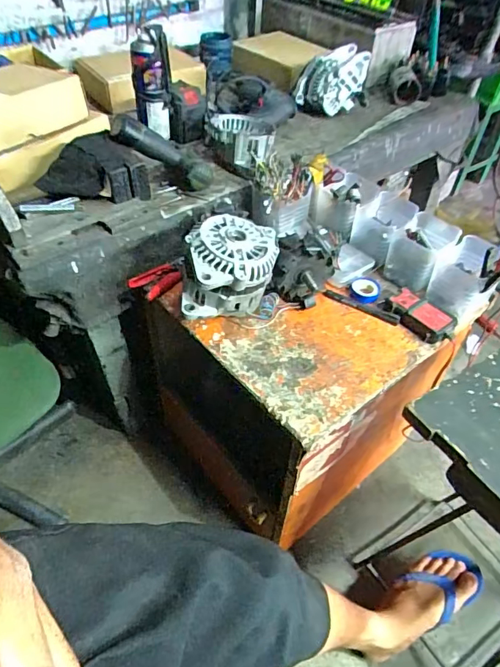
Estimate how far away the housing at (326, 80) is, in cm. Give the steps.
Edges: (291, 92), (364, 92)
True span ≈ 17.9 cm
Span in pixels = 364 − 291 = 73 px
Focal length ≈ 460 px
Distance from the camera = focal length × true span / span in pixels = 460 × 17.9 / 73 = 112.8 cm
